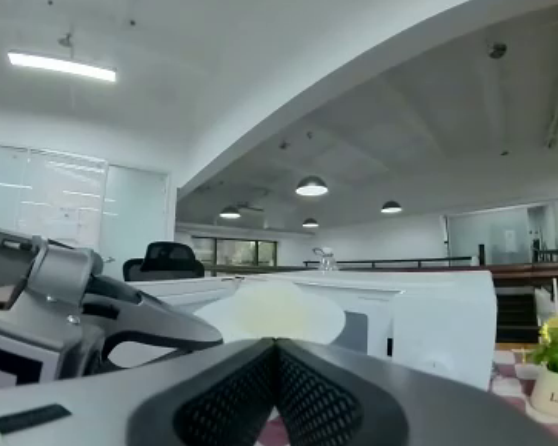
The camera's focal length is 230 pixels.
### From where this photo was taken, how far away is pixel (263, 29)? (Unit: metres) Reply in plain English.
In camera coordinates, pixel (263, 29) has a depth of 1.91 m.

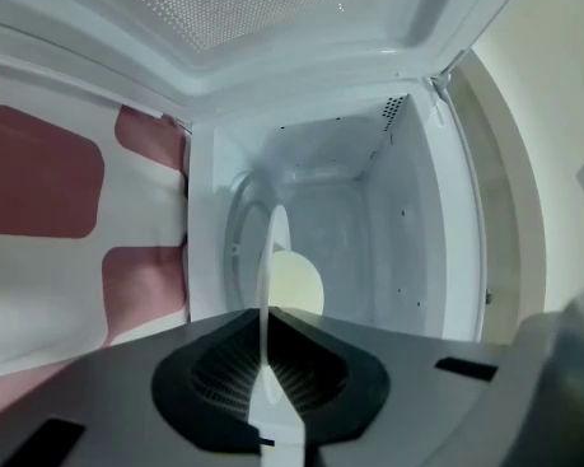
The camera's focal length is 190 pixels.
### From where this photo was taken, how far away is pixel (107, 82)? (Unit: metres) Reply in plain English.
In camera coordinates, pixel (107, 82) has a depth of 0.06 m.

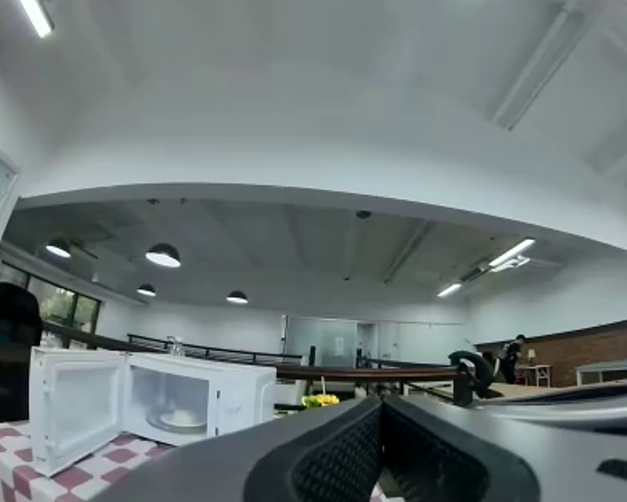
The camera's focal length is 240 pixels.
### From where this photo was taken, how far away is pixel (415, 118)? (Unit: metres) Reply in plain English.
In camera coordinates, pixel (415, 118) has a depth of 1.92 m.

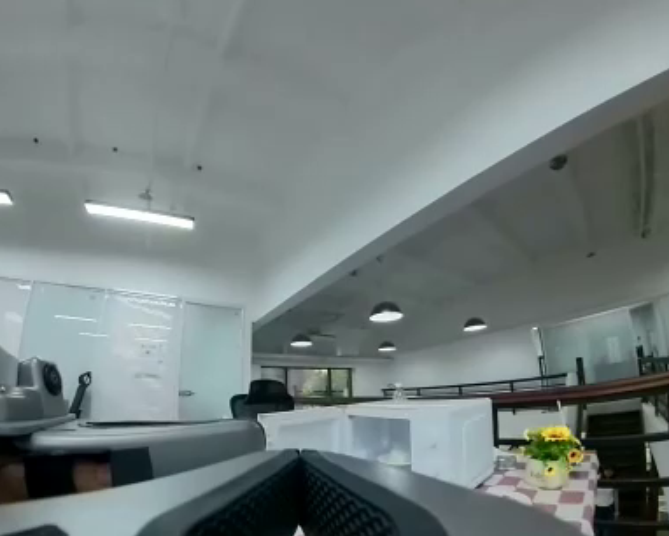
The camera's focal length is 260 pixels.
### From where this photo was taken, how far away is pixel (237, 487)? (Unit: metres) Reply in plain English.
In camera coordinates, pixel (237, 487) has a depth of 0.06 m.

